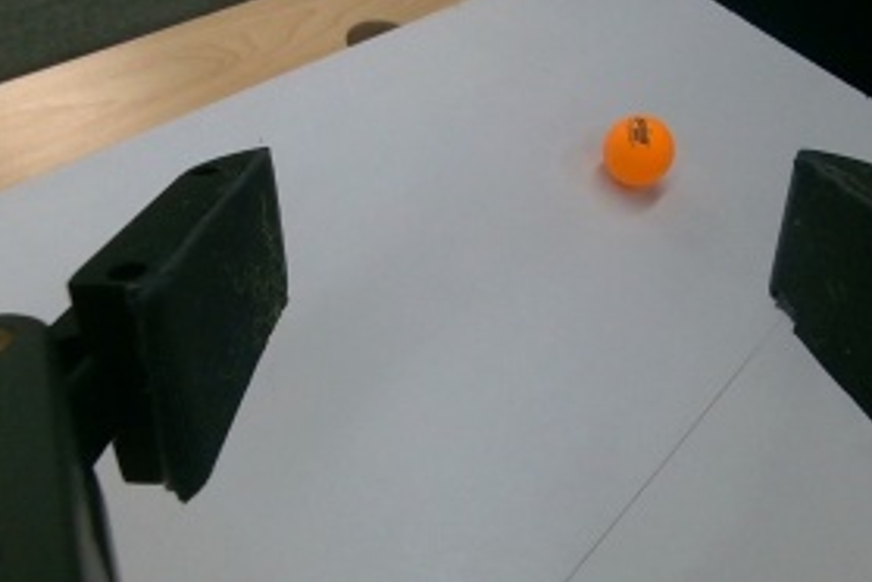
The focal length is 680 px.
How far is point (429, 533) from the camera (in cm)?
25.8
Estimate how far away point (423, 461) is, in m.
0.275
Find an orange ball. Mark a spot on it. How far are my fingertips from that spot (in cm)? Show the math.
Where the fingertips would meet: at (516, 221), depth ≈ 10.8 cm
Orange ball: at (642, 145), depth ≈ 37.2 cm
Forward = object depth - fingertip depth = 37.2 - 10.8 = 26.4 cm
Right of the fingertips ≈ 8.0 cm
Down from the fingertips ≈ -5.3 cm
Straight-line distance = √(forward² + right² + down²) = √(26.4² + 8.0² + (-5.3)²) = 28.1 cm
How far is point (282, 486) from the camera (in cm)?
25.9
